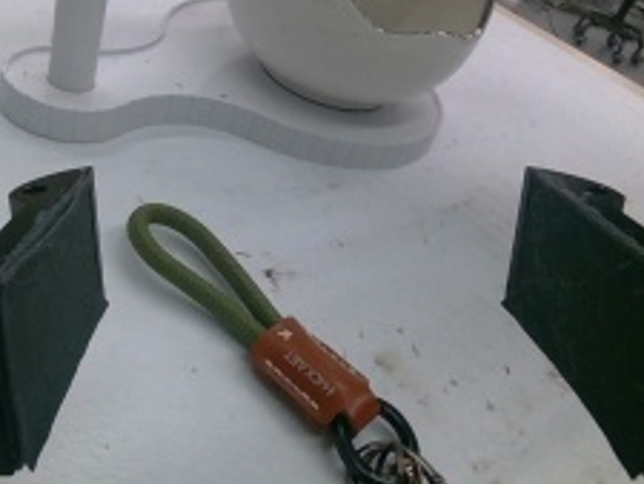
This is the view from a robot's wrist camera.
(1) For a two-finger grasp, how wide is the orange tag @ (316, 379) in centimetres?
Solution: 1.9
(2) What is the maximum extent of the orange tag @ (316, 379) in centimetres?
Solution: 3.9
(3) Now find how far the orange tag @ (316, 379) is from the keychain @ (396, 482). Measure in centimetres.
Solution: 3.4
